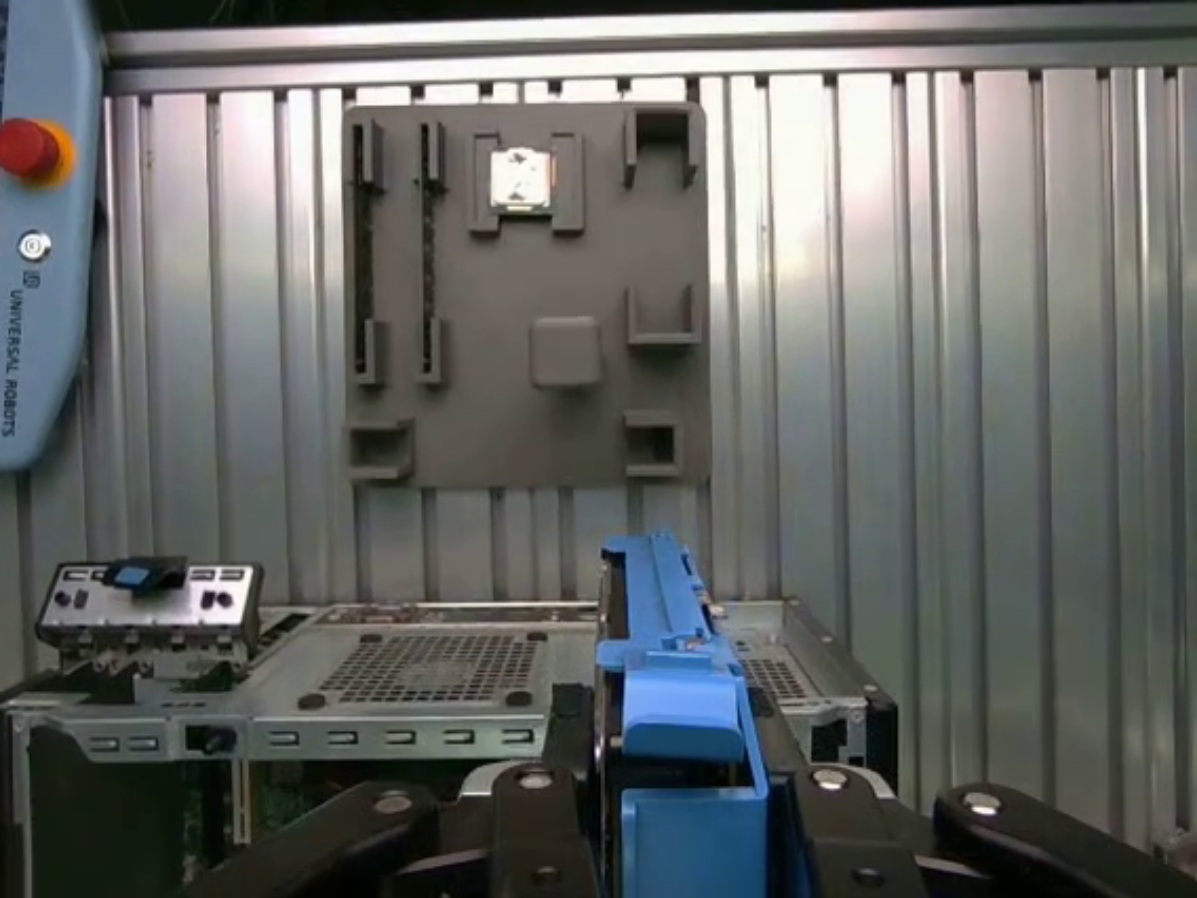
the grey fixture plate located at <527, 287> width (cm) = 20
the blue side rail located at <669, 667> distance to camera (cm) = 13
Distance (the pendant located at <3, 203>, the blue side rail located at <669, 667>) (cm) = 48
